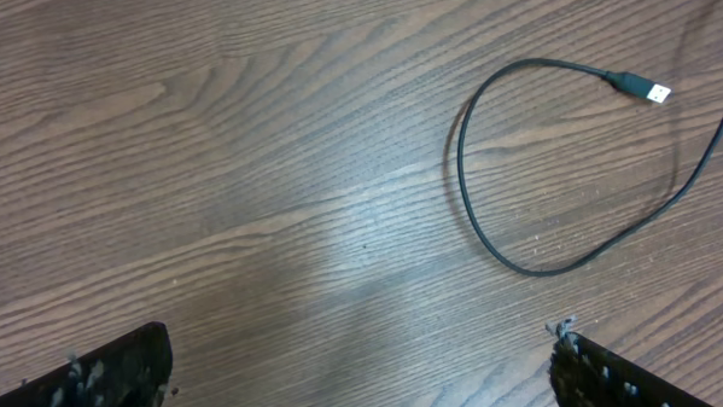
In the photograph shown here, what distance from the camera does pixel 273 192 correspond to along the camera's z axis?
11.52 inches

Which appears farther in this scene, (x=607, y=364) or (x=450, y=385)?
(x=450, y=385)

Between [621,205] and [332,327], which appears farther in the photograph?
[621,205]

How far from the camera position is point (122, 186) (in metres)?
0.285

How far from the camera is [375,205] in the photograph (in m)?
0.297

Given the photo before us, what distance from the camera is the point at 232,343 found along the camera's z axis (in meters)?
0.277

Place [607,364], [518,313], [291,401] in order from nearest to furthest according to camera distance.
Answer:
[607,364]
[291,401]
[518,313]

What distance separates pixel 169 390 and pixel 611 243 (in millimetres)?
350

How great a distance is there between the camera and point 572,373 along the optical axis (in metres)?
0.085

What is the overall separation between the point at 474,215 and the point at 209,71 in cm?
23.1

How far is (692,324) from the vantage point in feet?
1.006

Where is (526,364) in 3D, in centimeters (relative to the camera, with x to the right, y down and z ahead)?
(12.6, 12.2, 29.3)

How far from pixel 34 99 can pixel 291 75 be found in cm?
18.7

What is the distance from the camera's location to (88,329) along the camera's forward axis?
0.889ft

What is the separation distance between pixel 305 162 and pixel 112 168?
5.49 inches

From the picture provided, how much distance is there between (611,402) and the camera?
0.072 metres

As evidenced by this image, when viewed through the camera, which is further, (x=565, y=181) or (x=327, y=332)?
(x=565, y=181)

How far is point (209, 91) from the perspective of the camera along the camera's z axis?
0.979 ft

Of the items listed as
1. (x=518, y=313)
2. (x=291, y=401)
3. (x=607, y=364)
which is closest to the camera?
(x=607, y=364)

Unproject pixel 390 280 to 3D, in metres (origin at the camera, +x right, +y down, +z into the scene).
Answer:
(0.022, 0.058, 0.292)

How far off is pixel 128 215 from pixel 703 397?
1.515 ft

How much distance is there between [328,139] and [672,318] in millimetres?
309

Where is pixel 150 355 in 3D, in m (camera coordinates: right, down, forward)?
(-0.047, 0.034, 0.087)
